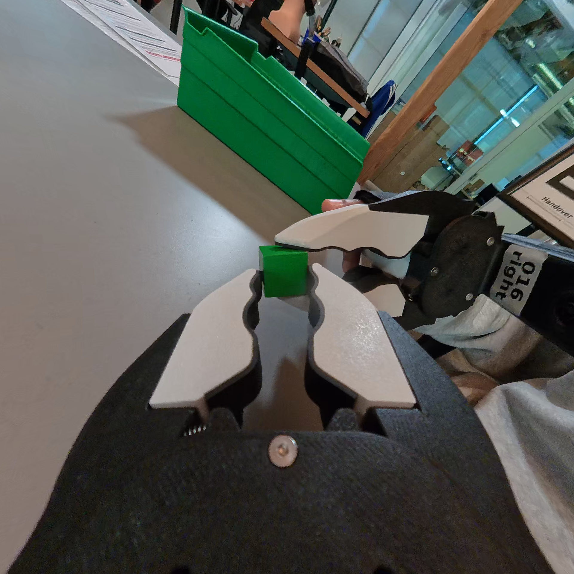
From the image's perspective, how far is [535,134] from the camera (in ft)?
10.58

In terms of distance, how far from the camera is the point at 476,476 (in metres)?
0.05

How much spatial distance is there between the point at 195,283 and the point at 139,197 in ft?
0.32

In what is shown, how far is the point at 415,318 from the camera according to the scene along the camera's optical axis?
0.575 ft

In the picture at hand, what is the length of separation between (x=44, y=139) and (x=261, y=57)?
1.362 feet

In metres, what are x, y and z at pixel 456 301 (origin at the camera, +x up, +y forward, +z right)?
(-0.011, 0.173, 0.121)

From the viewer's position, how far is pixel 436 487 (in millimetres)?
45

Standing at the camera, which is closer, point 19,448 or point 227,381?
point 227,381

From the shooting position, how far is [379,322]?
8.8 centimetres

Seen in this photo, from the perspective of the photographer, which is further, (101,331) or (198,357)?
(101,331)

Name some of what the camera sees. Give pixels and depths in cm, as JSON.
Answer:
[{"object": "green bin", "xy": [263, 124], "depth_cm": 32.4}, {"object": "table", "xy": [93, 202], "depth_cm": 18.5}]

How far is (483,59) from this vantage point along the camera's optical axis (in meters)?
4.17

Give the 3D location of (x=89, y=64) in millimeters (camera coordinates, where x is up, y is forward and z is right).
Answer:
(270, 292, -239)

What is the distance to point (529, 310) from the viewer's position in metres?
0.14

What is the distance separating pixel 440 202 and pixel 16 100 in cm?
34.1

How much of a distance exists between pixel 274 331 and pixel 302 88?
1.563 ft

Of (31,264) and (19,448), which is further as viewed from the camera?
(31,264)

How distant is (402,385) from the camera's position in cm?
6.7
